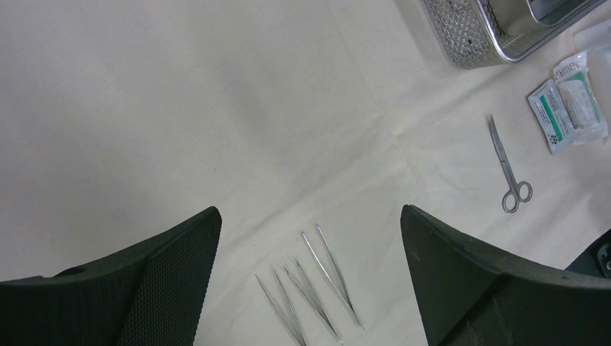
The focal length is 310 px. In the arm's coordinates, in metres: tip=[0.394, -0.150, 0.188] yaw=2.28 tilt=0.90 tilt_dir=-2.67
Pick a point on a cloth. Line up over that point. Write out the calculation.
Cloth: at (287, 112)
Going straight down, the gripper lands at: (263, 191)
Error right in the image: about 0.022 m
Error up in the image: about 0.078 m
Image right, in the arm's axes = (cos(yaw), sin(yaw)) = (cos(2.28), sin(2.28)) = (-0.651, 0.759)
Image up, in the arm's axes = (-sin(yaw), cos(yaw)) = (-0.759, -0.651)
Move = error right * image right + error up * image up = 0.022 * (-0.651, 0.759) + 0.078 * (-0.759, -0.651) = (-0.074, -0.034) m
Target = tip + move = (0.394, -0.150) + (-0.074, -0.034) = (0.320, -0.184) m
Distance to move = sqrt((-0.074)^2 + (-0.034)^2) = 0.081 m
Lined up to begin with (within 0.02 m)? 0.081 >= 0.02, so no
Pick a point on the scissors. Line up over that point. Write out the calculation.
Scissors: at (516, 187)
Going straight down, the gripper lands at: (263, 191)
Error right in the image: about 0.333 m
Error up in the image: about 0.000 m
Image right, in the arm's axes = (cos(yaw), sin(yaw)) = (cos(2.28), sin(2.28)) = (-0.651, 0.759)
Image up, in the arm's axes = (-sin(yaw), cos(yaw)) = (-0.759, -0.651)
Move = error right * image right + error up * image up = 0.333 * (-0.651, 0.759) + 0.000 * (-0.759, -0.651) = (-0.217, 0.253) m
Target = tip + move = (0.394, -0.150) + (-0.217, 0.253) = (0.177, 0.103) m
Distance to move = sqrt((-0.217)^2 + 0.253^2) = 0.333 m
Lined up to begin with (within 0.02 m)? 0.333 >= 0.02, so no
